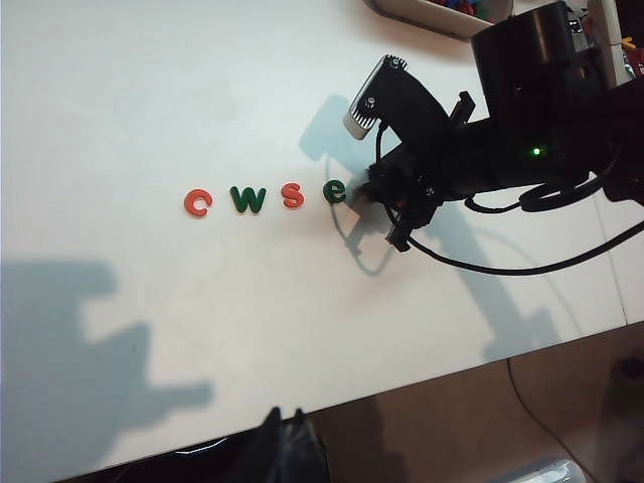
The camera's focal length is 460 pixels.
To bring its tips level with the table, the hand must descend 310 mm.
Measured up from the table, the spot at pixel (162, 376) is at 0 mm.
